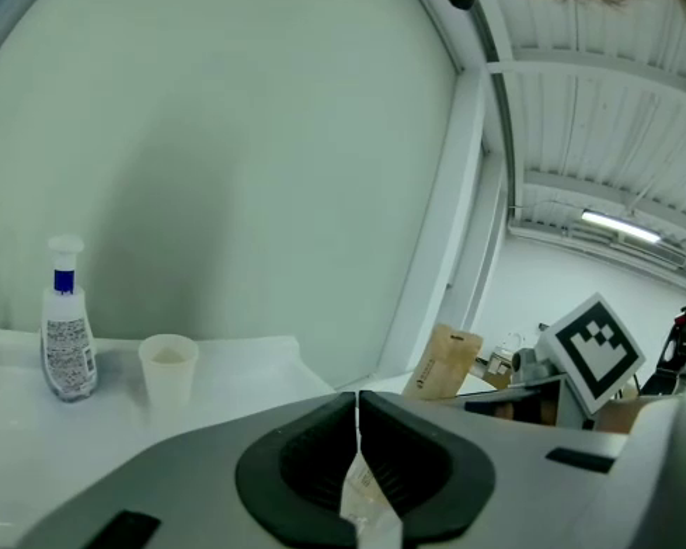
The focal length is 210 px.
Query: Give me the depth of the point at (253, 132).
Result: Approximately 39.7 centimetres
Query: Is the point at (498, 152) located more distant from the camera compared to the point at (411, 350)?
Result: Yes
Query: How far from the camera would you say the point at (234, 167) is?
Result: Approximately 39.3 centimetres
Query: I want to know how far the point at (465, 114) is from the camera.
Result: Approximately 97.7 centimetres
Query: Say the depth of the point at (321, 204).
Result: Approximately 57.8 centimetres
Query: the depth at the point at (176, 260)?
Result: Approximately 35.2 centimetres
